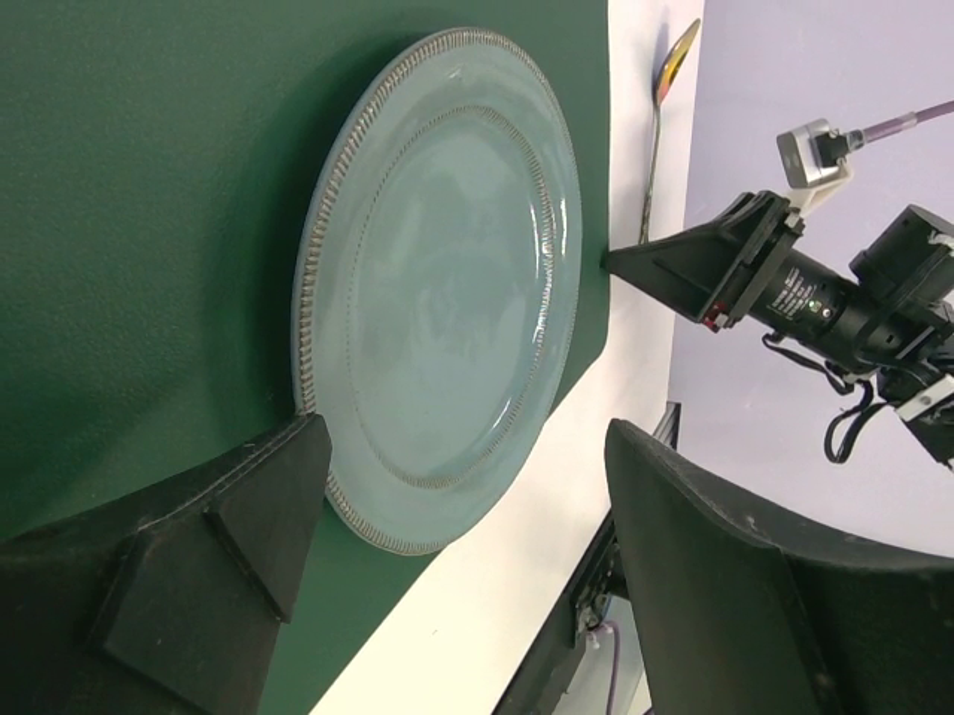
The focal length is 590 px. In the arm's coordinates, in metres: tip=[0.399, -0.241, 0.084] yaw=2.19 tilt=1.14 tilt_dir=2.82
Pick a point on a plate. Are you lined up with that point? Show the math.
Plate: pixel (438, 274)
Where the gripper would land if lowered straight down: (305, 385)
Gap right in the image ≈ 0.088 m
Gap up in the image ≈ 0.018 m
Image right, in the arm's axes = (cos(yaw), sin(yaw)) = (cos(2.19), sin(2.19)) = (-0.580, 0.814)
Image up, in the arm's axes = (-sin(yaw), cos(yaw)) = (-0.814, -0.580)
Move = gap right × image right + gap up × image up = 0.088 × (-0.580, 0.814) + 0.018 × (-0.814, -0.580) = (-0.066, 0.061) m
New position = tip + move = (0.399, -0.241) + (-0.066, 0.061) = (0.333, -0.180) m
Length of the move = √((-0.066)² + 0.061²) = 0.090 m
Lined up (within 0.02 m)? 0.090 ≥ 0.02, so no
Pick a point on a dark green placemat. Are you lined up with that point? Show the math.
Dark green placemat: pixel (170, 125)
Where the gripper would land if lowered straight down: (305, 385)
Gap right in the image ≈ -0.020 m
Gap up in the image ≈ 0.073 m
Image right, in the arm's axes = (cos(yaw), sin(yaw)) = (cos(2.19), sin(2.19)) = (-0.580, 0.814)
Image up, in the arm's axes = (-sin(yaw), cos(yaw)) = (-0.814, -0.580)
Move = gap right × image right + gap up × image up = -0.020 × (-0.580, 0.814) + 0.073 × (-0.814, -0.580) = (-0.048, -0.059) m
New position = tip + move = (0.399, -0.241) + (-0.048, -0.059) = (0.351, -0.300) m
Length of the move = √((-0.048)² + (-0.059)²) = 0.076 m
Lined up (within 0.02 m)? 0.076 ≥ 0.02, so no
